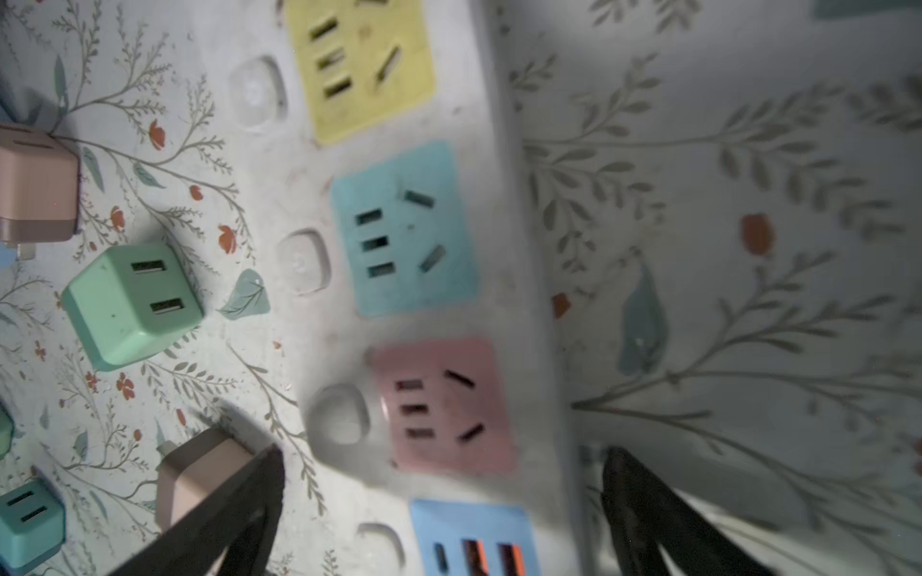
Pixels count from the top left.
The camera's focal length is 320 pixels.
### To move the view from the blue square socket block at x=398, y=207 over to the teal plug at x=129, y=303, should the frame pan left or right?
left

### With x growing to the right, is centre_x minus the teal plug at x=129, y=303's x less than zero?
no

